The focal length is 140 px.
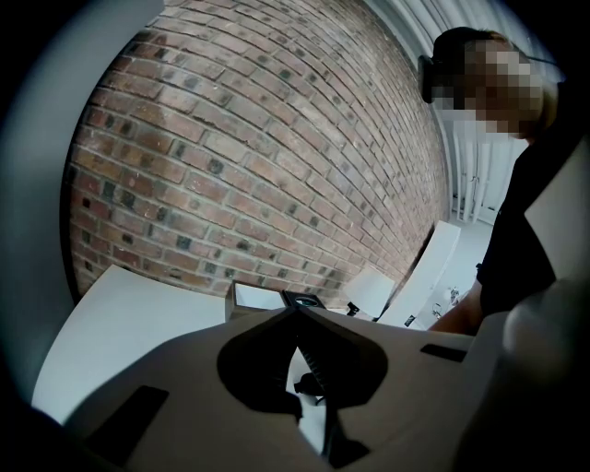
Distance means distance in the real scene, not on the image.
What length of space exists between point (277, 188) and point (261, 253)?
0.735 ft

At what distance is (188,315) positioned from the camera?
1.047ft

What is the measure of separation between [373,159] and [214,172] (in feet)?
2.065

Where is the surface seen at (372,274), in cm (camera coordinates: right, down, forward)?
(35.1, 16.9, 56.4)

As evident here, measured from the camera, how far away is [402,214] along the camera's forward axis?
0.794 m

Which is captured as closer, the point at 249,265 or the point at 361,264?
the point at 249,265

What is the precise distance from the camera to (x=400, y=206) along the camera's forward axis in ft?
2.465

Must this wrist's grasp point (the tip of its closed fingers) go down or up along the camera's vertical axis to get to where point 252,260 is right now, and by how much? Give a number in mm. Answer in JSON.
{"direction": "down", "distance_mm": 30}

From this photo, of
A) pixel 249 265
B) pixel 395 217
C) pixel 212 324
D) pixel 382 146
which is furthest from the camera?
pixel 395 217

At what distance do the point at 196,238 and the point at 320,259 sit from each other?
48.3 centimetres

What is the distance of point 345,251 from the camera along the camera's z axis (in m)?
0.661

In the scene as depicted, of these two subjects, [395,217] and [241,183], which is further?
[395,217]

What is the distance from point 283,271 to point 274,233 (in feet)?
0.559

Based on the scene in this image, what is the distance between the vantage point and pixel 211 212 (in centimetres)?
35.9

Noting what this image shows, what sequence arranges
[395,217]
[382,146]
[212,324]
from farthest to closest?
[395,217] > [382,146] > [212,324]

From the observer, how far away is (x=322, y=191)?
0.483m

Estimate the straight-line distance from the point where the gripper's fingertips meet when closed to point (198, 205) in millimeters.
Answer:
382

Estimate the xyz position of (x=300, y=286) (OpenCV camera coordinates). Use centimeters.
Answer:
(2.5, 22.9, 61.9)

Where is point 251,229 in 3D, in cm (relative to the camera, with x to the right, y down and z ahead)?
(-13.7, -2.4, 42.8)

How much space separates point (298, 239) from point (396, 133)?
2.487ft

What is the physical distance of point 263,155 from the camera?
359 millimetres

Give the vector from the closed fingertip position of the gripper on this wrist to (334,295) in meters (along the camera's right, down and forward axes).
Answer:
(0.229, 0.299, 0.668)

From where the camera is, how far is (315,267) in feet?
2.020

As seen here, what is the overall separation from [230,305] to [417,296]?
1664 millimetres

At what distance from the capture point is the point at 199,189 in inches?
12.73

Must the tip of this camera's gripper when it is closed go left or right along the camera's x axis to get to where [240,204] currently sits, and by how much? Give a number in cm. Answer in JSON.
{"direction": "left", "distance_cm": 16.7}

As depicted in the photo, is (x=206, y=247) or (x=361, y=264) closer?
(x=206, y=247)
